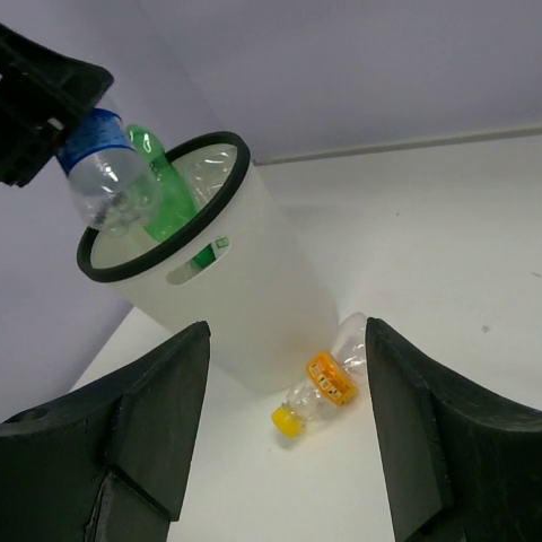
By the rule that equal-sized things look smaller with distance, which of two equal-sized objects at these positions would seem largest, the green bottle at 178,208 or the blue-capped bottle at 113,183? the blue-capped bottle
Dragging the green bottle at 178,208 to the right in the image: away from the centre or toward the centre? toward the centre
